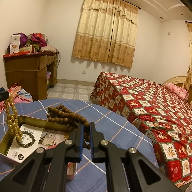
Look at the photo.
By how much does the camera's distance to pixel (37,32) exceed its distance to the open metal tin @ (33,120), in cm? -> 116.6 cm
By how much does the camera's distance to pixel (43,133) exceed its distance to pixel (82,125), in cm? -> 12.2 cm
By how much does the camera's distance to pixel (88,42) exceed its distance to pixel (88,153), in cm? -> 163.3 cm
